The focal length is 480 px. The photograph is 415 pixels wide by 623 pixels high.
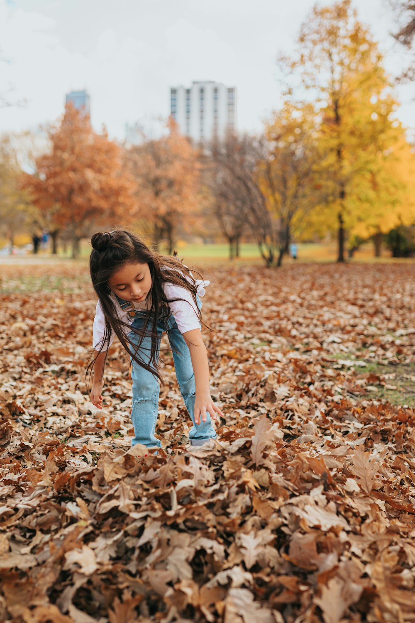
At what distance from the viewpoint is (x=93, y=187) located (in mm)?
26203

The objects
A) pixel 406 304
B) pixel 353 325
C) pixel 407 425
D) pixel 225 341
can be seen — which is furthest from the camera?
pixel 406 304

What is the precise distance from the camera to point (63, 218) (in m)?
27.8

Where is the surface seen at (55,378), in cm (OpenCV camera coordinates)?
(-155, 69, 488)

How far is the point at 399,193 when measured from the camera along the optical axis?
2242 cm

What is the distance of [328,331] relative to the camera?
7164 mm

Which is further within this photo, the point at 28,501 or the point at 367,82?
the point at 367,82

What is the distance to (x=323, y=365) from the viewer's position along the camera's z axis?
215 inches

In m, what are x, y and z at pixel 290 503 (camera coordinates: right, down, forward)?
(0.36, 0.84, 2.09)

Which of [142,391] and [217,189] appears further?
[217,189]

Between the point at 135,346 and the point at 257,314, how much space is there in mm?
5735

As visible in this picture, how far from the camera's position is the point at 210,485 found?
2.20 m

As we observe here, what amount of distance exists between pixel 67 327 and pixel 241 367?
10.6ft

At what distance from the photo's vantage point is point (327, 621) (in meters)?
1.57

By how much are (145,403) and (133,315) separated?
21.7 inches

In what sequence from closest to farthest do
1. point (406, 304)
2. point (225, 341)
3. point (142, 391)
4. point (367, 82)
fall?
point (142, 391) → point (225, 341) → point (406, 304) → point (367, 82)

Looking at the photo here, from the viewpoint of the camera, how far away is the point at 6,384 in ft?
15.3

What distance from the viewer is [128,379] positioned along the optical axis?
4.97 metres

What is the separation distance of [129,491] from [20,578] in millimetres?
525

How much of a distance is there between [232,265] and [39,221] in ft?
77.5

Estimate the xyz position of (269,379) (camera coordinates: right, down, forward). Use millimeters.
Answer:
(590, 649, 4551)

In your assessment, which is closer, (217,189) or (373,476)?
(373,476)

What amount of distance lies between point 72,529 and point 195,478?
56cm
